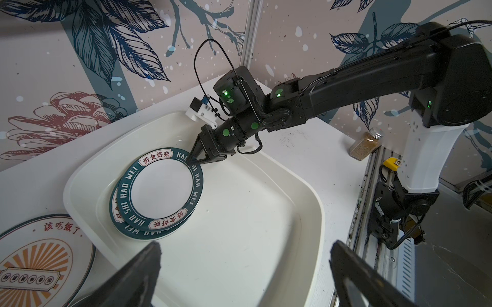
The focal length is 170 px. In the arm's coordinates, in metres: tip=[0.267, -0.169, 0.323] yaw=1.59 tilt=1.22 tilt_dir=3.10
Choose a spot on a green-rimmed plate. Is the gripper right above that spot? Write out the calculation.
Green-rimmed plate: at (162, 191)
Spot straight below the gripper: (215, 300)
Gap right in the picture ≈ -0.146 m
Gap up in the picture ≈ 0.191 m
Picture right, in the arm's axes = (cos(yaw), sin(yaw)) = (cos(1.59), sin(1.59)) = (-0.019, 1.000)
Picture up, in the arm's axes = (-sin(yaw), cos(yaw)) = (-1.000, -0.019)
Move = gap right · picture right + gap up · picture up = -0.146 · (-0.019, 1.000) + 0.191 · (-1.000, -0.019) = (-0.188, -0.150) m
New position = tip + move = (0.267, -0.169) + (-0.188, -0.150) = (0.079, -0.319) m
Distance to move = √((-0.188)² + (-0.150)²) = 0.241 m
Lined up (within 0.02 m)? 0.241 ≥ 0.02, so no
